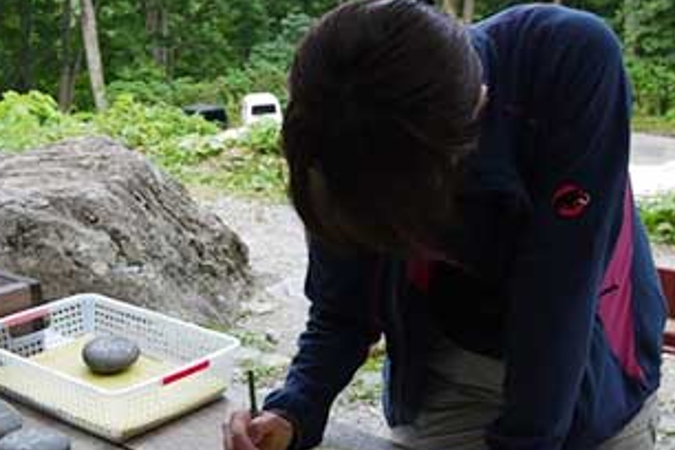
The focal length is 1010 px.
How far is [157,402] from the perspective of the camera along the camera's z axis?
119 cm

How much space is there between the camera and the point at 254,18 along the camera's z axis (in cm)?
1215

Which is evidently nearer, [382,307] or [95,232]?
[382,307]

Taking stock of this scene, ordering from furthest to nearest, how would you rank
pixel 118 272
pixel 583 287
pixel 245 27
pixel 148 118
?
pixel 245 27
pixel 148 118
pixel 118 272
pixel 583 287

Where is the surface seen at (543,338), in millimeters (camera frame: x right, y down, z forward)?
(193, 107, 970)

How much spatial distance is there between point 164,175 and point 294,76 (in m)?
2.87

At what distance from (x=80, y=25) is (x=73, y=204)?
9745mm

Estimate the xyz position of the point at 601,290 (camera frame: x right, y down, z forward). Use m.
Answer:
(0.27, 0.07, 1.06)

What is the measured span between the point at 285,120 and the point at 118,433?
48 centimetres

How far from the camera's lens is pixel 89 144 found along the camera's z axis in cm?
363

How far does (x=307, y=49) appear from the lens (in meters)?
0.83

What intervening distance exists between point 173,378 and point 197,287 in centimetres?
233

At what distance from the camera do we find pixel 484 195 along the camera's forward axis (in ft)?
3.19

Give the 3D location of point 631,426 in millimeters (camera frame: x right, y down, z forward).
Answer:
(323, 223, 1143)

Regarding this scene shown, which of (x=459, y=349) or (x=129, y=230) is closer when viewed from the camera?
(x=459, y=349)

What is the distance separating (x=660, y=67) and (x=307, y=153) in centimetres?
995

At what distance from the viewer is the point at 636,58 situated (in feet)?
33.3

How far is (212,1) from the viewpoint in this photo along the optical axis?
477 inches

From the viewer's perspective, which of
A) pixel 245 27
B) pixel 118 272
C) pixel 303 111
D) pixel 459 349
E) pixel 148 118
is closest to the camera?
pixel 303 111

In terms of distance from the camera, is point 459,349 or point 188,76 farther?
point 188,76

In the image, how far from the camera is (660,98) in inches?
383

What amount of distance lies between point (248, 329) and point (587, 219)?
265 centimetres

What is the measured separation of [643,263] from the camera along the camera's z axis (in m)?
1.16
